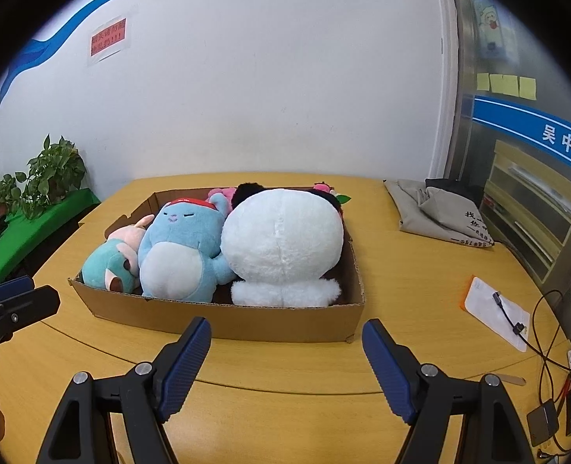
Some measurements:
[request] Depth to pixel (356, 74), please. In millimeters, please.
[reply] 651 millimeters
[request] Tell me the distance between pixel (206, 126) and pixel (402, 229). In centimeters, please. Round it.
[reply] 73 centimeters
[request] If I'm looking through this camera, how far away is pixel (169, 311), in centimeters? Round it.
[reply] 27 centimeters
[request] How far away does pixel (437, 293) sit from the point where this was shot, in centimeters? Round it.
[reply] 36 centimeters
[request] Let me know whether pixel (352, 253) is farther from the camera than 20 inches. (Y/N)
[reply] N
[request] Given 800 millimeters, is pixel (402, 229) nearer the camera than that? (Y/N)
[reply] Y
